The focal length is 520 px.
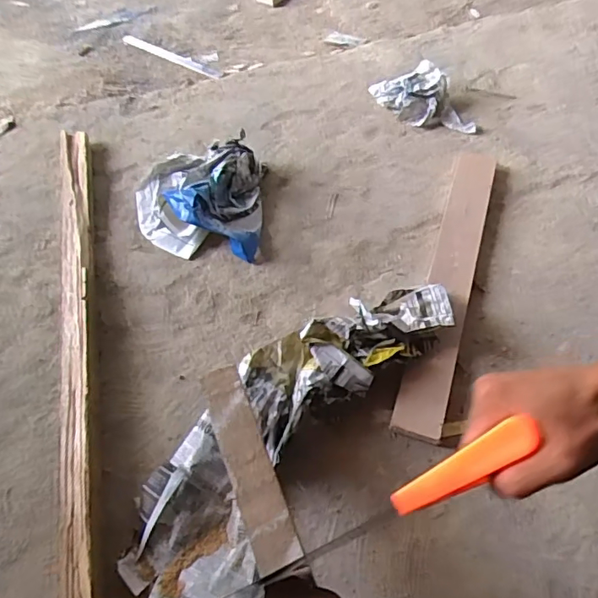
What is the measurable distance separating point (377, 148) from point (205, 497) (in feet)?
1.946

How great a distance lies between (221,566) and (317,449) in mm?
154

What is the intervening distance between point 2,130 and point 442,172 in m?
0.758

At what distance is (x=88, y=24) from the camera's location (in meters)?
1.136

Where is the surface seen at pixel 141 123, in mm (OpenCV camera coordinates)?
(-276, -307, 907)

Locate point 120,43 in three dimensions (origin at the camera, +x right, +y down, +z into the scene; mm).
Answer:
(-377, -539, 1092)

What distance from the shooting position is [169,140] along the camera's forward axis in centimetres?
88.2

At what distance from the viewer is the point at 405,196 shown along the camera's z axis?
797 millimetres

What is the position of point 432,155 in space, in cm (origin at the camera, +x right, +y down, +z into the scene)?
(21.7, -23.3, 84.5)

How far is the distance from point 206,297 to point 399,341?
10.66 inches

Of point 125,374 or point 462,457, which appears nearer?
point 462,457

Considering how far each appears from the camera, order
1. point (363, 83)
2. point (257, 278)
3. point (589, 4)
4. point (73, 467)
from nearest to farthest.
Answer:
1. point (73, 467)
2. point (257, 278)
3. point (363, 83)
4. point (589, 4)

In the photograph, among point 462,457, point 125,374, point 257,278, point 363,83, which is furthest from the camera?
point 363,83

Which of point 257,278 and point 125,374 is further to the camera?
point 257,278

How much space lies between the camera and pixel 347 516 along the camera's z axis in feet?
1.803

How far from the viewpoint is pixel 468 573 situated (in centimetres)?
52.4

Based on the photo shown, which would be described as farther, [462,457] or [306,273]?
[306,273]

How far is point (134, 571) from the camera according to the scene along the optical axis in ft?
1.736

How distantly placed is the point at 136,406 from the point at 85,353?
91mm

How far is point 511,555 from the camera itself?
21.06 inches

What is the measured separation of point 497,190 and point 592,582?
52.9cm

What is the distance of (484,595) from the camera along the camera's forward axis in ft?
1.671

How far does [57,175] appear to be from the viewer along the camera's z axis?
0.849m
